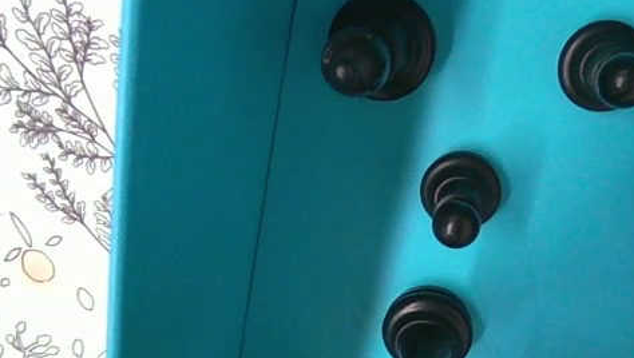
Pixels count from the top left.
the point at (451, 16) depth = 10.4 centimeters
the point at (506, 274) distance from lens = 11.5 centimeters
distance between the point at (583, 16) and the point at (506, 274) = 5.3 centimeters
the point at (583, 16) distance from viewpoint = 9.7 centimeters
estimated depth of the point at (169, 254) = 8.3 centimeters
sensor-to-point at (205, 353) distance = 11.2 centimeters
